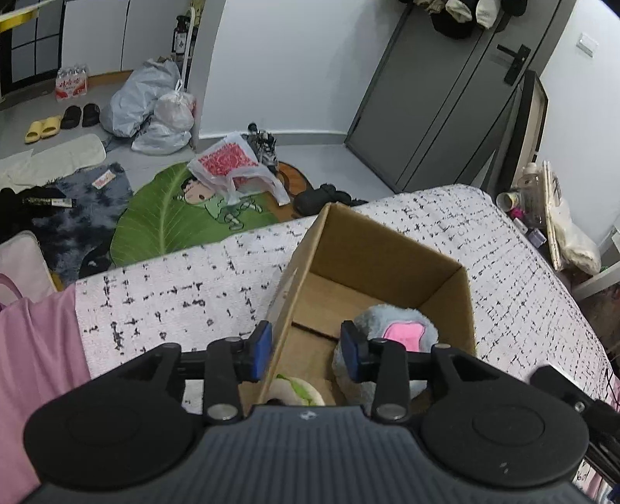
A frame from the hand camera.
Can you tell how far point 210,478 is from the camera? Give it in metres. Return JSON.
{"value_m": 0.039}
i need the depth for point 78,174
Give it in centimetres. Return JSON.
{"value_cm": 84.6}
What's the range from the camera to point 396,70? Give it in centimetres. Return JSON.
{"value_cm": 123.1}
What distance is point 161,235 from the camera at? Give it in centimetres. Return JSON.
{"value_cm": 81.9}
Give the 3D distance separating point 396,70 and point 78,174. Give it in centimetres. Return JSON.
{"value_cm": 157.0}
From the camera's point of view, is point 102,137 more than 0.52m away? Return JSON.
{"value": true}
